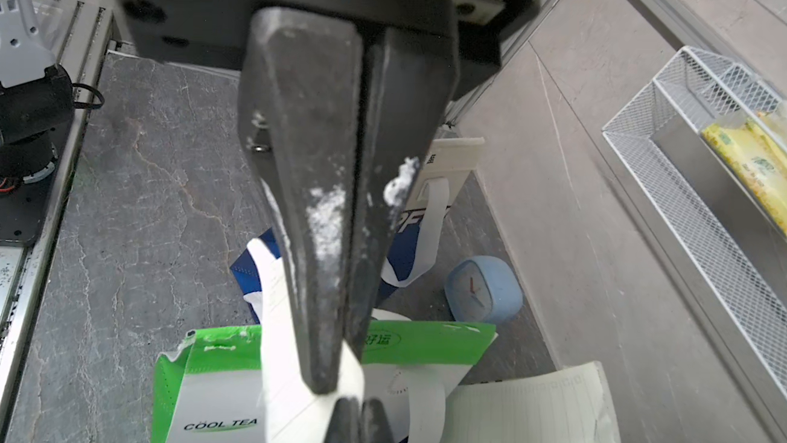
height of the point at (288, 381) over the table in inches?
15.1 in
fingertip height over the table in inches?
15.0 in
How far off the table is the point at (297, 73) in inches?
16.9 in
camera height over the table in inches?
18.7 in
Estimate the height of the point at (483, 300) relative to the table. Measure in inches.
2.7 in
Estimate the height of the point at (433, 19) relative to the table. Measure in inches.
17.4 in
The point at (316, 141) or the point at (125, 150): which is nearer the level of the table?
The point at (125, 150)
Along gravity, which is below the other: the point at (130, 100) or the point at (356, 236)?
The point at (130, 100)
